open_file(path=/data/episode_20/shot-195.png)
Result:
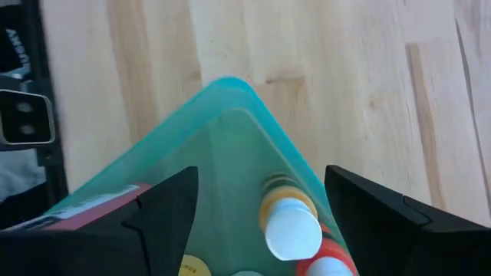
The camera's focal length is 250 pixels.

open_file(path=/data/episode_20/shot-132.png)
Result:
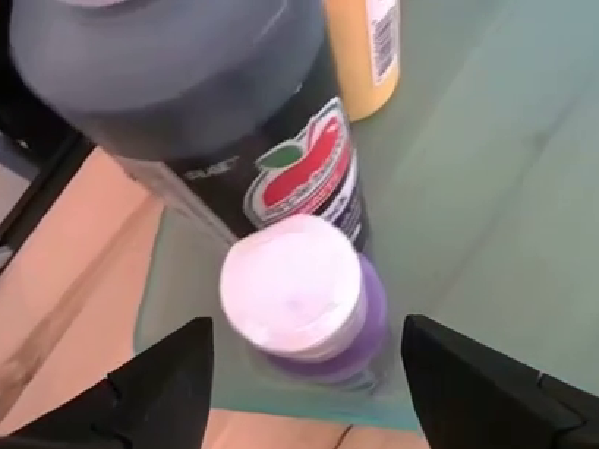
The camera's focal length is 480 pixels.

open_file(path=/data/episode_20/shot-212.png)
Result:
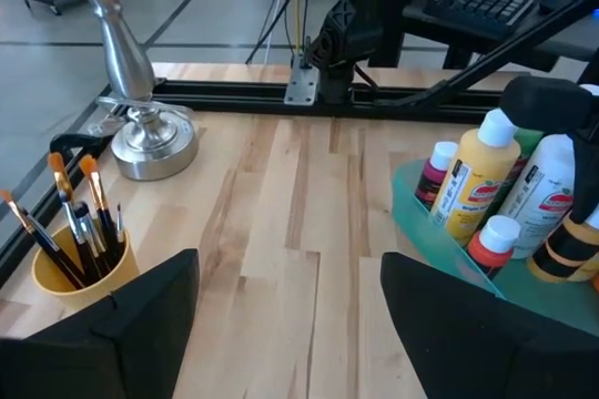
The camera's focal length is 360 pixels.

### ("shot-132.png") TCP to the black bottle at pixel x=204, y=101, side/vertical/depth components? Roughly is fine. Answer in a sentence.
I'd say 1 inch to the left, 2 inches up and 1 inch back.

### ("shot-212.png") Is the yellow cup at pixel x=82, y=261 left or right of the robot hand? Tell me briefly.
Left, judging by the image.

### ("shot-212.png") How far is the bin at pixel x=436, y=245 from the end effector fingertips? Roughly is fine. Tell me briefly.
approx 13 inches

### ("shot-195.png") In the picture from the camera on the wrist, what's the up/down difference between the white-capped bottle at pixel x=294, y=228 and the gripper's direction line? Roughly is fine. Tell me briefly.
Just 1 inch down.

